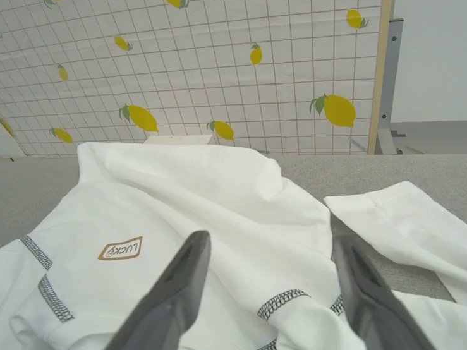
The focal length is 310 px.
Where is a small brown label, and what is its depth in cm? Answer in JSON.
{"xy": [124, 250], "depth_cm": 28.4}
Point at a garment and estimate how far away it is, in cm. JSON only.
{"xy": [48, 296], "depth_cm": 22.0}
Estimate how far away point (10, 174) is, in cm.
46.8
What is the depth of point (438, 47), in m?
0.830
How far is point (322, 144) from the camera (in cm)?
89.7
